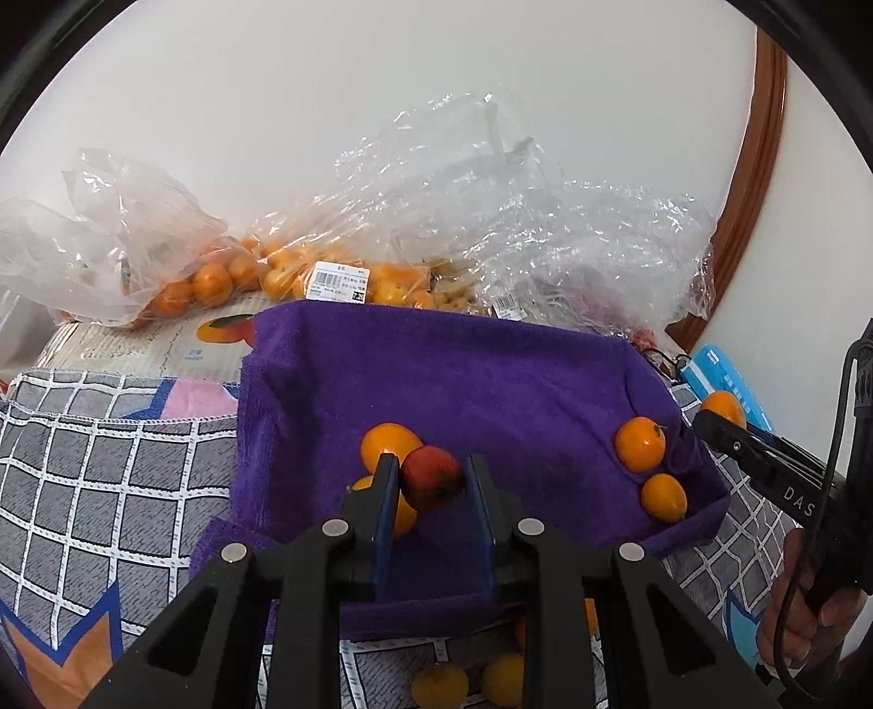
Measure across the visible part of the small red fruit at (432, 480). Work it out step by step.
True size ≈ 2.3 cm
Edges: (414, 450), (447, 505)
Size in pixels = √((447 - 414)² + (505 - 450)²) = 64 px
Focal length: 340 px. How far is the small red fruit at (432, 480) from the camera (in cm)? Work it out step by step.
Distance = focal length · true size / size in pixels = 340 · 2.3 / 64 = 12.2 cm
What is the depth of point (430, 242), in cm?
30.1
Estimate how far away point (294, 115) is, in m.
0.239
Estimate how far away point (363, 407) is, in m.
0.211
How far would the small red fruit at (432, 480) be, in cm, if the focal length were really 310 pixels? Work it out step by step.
Distance = focal length · true size / size in pixels = 310 · 2.3 / 64 = 11.1 cm
